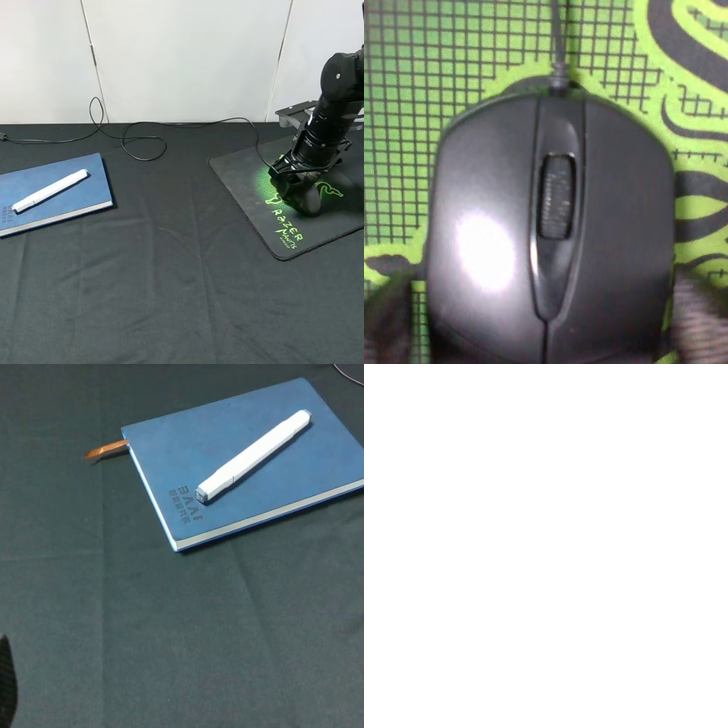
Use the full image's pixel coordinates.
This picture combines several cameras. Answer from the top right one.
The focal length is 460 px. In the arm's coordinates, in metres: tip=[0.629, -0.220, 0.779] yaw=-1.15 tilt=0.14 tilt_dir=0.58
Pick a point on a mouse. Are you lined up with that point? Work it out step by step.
Mouse: pixel (548, 243)
Going straight down, the gripper lands at: (535, 298)
Gap right in the picture: about 0.002 m
Gap up in the picture: about 0.021 m
Picture right, in the arm's axes = (cos(yaw), sin(yaw)) = (cos(-1.15), sin(-1.15)) = (0.408, -0.913)
Picture up, in the arm's axes = (-sin(yaw), cos(yaw)) = (0.913, 0.408)
Move = gap right * picture right + gap up * picture up = 0.002 * (0.408, -0.913) + 0.021 * (0.913, 0.408) = (0.020, 0.007) m
Target = tip + move = (0.629, -0.220) + (0.020, 0.007) = (0.649, -0.213) m
Distance to move = sqrt(0.020^2 + 0.007^2) = 0.021 m
Lined up (within 0.02 m)? 0.021 >= 0.02, so no
